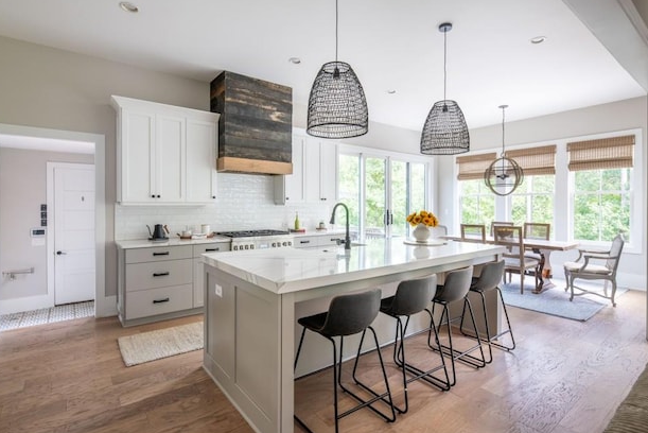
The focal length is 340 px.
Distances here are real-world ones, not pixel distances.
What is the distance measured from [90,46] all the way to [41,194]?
218cm

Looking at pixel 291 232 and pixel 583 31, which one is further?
pixel 291 232

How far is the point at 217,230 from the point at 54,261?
2220 millimetres

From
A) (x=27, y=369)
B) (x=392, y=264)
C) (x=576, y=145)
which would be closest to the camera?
(x=392, y=264)

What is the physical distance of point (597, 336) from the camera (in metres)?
3.47

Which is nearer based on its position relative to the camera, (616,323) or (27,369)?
(27,369)

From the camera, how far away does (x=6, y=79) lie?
11.4ft

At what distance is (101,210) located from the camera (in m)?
3.96

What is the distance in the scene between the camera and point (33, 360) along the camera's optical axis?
2907 millimetres

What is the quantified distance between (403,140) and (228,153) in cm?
428

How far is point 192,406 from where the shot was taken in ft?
7.43

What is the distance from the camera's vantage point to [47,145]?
4.31 metres

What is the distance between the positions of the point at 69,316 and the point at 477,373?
4.49 meters

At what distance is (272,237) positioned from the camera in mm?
4598

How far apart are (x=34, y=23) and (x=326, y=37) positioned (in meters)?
2.76

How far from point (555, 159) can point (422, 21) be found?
4.56 m

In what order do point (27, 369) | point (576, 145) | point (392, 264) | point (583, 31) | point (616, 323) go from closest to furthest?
point (392, 264)
point (27, 369)
point (583, 31)
point (616, 323)
point (576, 145)

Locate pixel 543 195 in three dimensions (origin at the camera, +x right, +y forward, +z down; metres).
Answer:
(4.15, 6.43, -0.39)

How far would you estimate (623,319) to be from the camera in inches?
156

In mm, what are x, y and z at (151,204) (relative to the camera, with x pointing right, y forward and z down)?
(-2016, 3975, -143)

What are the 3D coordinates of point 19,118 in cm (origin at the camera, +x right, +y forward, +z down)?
(-316, 354, -102)

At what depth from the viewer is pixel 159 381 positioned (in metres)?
2.59

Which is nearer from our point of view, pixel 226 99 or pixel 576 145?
pixel 226 99
